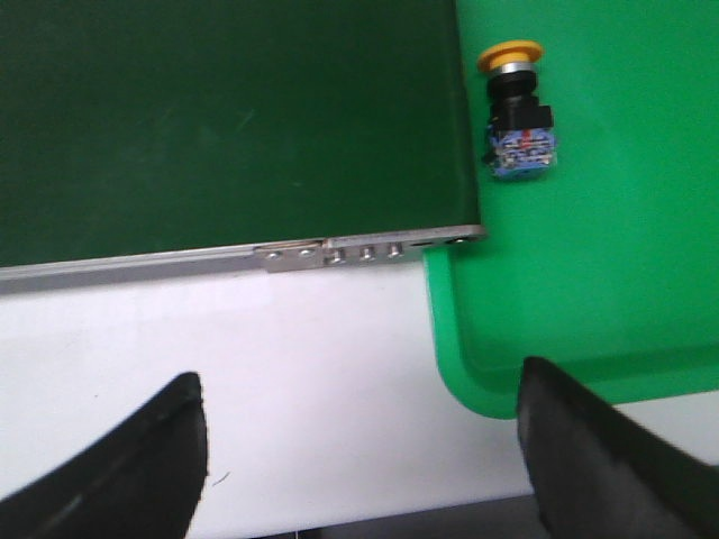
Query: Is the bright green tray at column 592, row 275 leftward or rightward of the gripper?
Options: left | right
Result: right
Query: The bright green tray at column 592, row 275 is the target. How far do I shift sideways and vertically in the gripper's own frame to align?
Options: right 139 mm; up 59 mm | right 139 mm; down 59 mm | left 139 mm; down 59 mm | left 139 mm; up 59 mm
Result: right 139 mm; down 59 mm
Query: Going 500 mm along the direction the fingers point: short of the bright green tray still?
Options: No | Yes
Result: No
